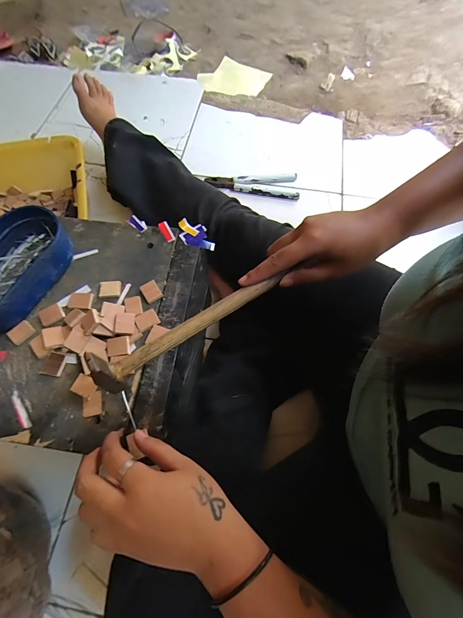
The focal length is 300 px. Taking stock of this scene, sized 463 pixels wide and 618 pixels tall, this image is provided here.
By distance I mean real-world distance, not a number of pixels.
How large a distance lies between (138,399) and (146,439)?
53 mm

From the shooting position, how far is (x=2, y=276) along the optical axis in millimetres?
357

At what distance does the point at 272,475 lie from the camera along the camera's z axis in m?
0.39

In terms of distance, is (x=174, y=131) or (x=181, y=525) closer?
(x=181, y=525)

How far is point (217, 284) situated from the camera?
1.762 ft

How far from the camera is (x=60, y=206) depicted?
649 millimetres

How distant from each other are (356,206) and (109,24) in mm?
1314

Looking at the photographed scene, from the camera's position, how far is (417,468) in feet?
0.59

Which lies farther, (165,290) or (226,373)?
(226,373)

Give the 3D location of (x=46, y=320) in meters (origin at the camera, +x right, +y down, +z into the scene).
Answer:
(-0.213, 0.013, 0.341)

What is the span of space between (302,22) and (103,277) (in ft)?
4.54

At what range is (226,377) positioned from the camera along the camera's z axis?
44.6 cm

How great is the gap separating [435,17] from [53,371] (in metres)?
1.85

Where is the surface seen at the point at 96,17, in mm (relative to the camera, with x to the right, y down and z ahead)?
(-548, -1182, 1204)

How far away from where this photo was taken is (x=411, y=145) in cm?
81.8

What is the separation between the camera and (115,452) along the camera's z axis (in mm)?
236

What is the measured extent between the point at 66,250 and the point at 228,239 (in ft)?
0.78

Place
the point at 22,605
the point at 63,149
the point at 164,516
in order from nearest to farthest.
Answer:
the point at 164,516 → the point at 22,605 → the point at 63,149

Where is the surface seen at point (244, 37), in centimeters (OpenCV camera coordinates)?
(5.0, -101.9, 111.5)

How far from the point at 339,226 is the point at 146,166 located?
473 millimetres

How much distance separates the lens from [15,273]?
0.36 metres

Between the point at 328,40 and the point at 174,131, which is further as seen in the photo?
the point at 328,40

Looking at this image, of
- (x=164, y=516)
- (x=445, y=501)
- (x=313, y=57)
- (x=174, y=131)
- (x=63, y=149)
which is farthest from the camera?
(x=313, y=57)
